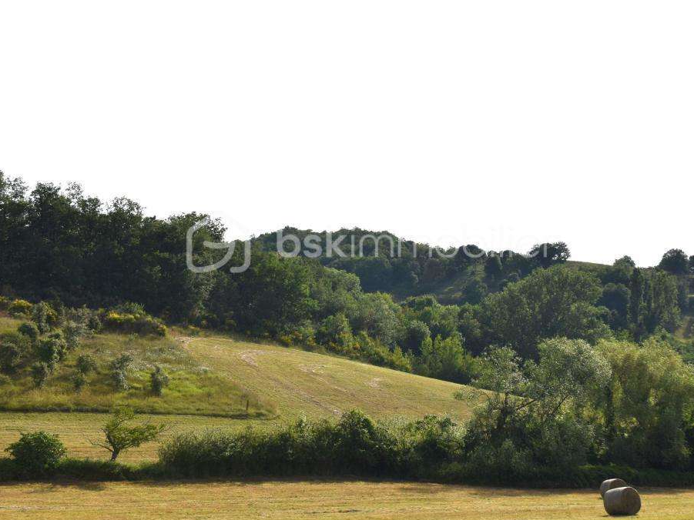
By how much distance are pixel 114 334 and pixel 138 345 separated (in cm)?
346

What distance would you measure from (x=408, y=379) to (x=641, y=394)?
33248mm

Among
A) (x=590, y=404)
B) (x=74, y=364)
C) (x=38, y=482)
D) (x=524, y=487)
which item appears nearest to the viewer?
(x=38, y=482)

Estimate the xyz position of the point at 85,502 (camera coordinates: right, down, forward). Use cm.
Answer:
(-1067, 994, 2890)

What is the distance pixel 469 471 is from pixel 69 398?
28.7 meters

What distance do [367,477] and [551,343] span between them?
608 inches

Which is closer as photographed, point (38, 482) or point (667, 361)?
point (38, 482)

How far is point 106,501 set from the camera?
29393mm

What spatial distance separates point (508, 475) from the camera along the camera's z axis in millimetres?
39379

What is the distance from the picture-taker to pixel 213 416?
5237 cm

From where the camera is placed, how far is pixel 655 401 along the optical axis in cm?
4585

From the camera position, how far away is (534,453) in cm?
4041

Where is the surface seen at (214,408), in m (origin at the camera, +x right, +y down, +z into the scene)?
(-10.16, 11.41, 53.74)

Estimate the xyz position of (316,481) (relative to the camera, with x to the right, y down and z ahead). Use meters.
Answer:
(-1.64, 11.94, 37.55)

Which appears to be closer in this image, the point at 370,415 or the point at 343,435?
the point at 343,435

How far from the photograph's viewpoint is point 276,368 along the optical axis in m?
70.1

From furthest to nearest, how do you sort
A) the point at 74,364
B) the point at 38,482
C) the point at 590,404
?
the point at 74,364 > the point at 590,404 > the point at 38,482

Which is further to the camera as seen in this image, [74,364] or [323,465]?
[74,364]

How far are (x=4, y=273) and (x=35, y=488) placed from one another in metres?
55.9

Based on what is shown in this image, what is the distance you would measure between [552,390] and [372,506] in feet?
57.4

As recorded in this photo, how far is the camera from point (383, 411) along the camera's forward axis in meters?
60.5

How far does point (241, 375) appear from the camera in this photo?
63966 mm

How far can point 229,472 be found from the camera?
37.3 m
